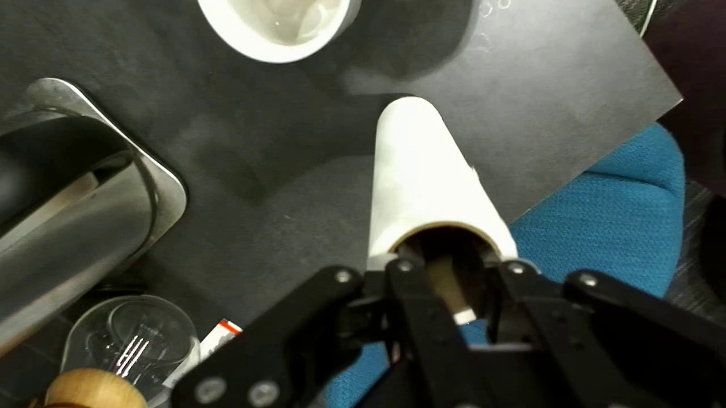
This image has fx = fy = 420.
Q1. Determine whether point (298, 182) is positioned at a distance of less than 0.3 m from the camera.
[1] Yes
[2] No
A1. 2

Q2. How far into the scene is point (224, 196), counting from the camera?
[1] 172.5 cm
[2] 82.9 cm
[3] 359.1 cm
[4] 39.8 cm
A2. 4

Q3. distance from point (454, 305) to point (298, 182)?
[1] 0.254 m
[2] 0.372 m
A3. 1

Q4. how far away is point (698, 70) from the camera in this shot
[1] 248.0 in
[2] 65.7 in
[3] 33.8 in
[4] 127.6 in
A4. 3

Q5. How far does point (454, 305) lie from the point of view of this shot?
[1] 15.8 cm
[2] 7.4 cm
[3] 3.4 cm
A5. 1

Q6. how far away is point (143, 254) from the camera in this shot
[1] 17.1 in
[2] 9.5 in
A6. 1

